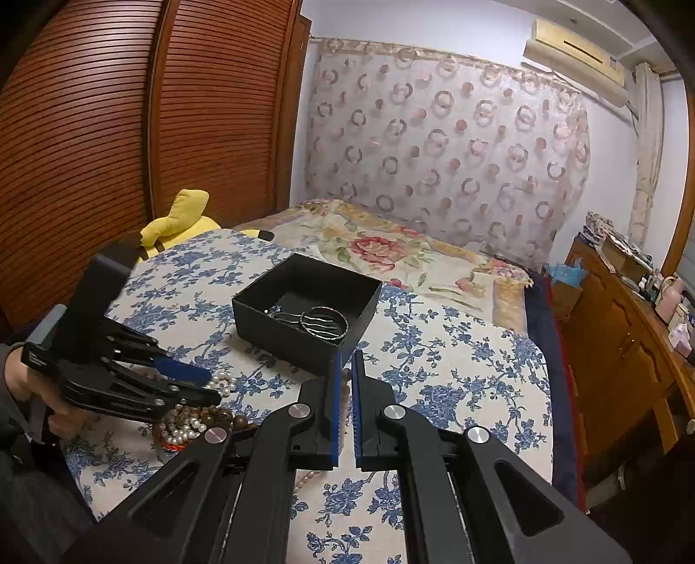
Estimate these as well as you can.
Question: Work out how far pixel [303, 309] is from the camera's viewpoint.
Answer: Pixel [303, 309] sits about 35.4 centimeters away.

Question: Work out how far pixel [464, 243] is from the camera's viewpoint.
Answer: Pixel [464, 243] sits about 198.6 centimeters away.

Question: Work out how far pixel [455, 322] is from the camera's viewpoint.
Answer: Pixel [455, 322] sits about 36.9 centimeters away.

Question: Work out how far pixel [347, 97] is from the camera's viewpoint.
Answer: Pixel [347, 97] sits about 176.0 centimeters away.

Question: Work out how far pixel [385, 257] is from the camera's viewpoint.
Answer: Pixel [385, 257] sits about 115.4 centimeters away.

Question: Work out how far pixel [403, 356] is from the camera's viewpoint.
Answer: Pixel [403, 356] sits about 30.6 centimeters away.

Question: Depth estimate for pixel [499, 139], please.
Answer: 147.7 centimeters from the camera.

